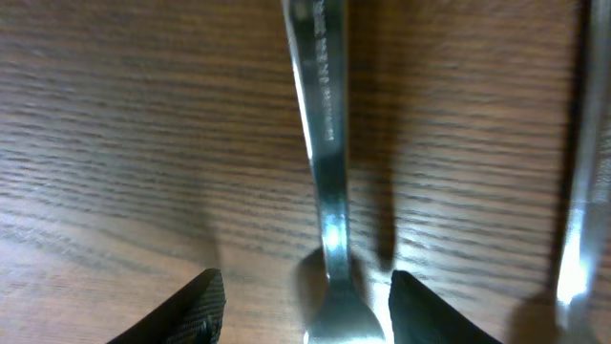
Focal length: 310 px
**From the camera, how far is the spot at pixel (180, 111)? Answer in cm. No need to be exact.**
8 centimetres

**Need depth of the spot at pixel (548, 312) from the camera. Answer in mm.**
105 millimetres

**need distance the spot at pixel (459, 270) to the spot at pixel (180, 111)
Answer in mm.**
98 millimetres

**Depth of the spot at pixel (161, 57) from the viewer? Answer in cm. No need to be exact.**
8 centimetres

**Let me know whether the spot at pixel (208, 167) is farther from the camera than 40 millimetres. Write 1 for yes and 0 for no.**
1

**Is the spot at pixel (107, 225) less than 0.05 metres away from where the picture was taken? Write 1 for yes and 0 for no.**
0

